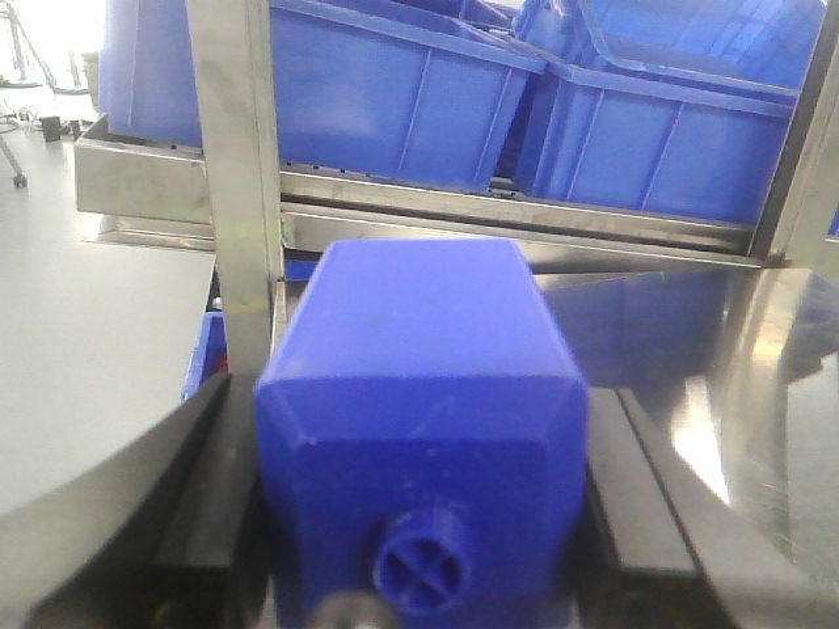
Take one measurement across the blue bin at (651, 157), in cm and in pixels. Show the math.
True size ~ 14.6 cm
Endpoints: (643, 210), (663, 83)
Size in pixels = sqrt((663 - 643)**2 + (210 - 83)**2) = 129 px
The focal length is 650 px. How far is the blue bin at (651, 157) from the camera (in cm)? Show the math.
Distance = focal length * true size / size in pixels = 650 * 14.6 / 129 = 73.6 cm
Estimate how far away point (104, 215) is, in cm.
67.3
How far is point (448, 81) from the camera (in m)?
0.712
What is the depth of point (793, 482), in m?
0.441
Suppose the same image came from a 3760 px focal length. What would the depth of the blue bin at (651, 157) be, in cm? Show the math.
Distance = focal length * true size / size in pixels = 3760 * 14.6 / 129 = 425.6 cm
